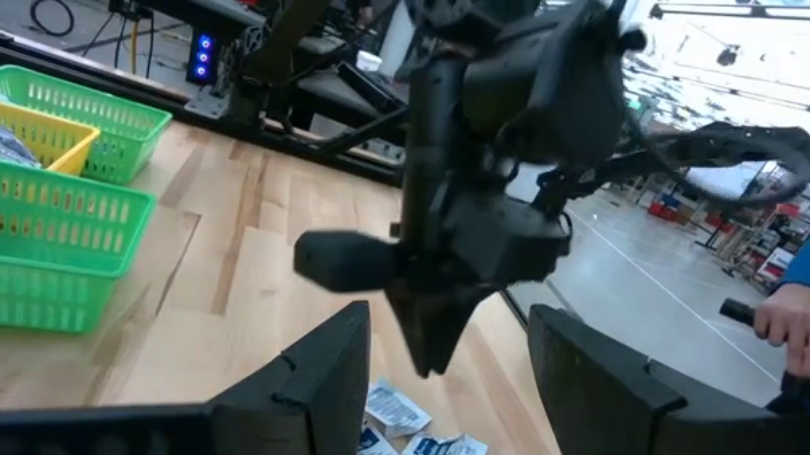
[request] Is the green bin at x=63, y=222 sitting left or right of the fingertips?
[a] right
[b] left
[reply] [b] left
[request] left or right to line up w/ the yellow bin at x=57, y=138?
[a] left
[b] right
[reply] [a] left
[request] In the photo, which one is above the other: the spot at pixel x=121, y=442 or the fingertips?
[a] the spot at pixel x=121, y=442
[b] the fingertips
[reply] [b] the fingertips
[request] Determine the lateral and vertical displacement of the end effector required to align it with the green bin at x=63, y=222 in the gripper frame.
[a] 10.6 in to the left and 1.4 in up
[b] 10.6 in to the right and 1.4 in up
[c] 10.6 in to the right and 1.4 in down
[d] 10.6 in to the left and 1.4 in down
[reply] [d] 10.6 in to the left and 1.4 in down
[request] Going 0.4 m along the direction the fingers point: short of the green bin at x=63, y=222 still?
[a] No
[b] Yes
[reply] [a] No
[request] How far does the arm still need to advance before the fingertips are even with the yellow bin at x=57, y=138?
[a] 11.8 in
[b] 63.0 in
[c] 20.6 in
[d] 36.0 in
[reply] [a] 11.8 in
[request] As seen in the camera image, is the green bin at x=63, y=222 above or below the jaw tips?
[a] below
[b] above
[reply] [b] above
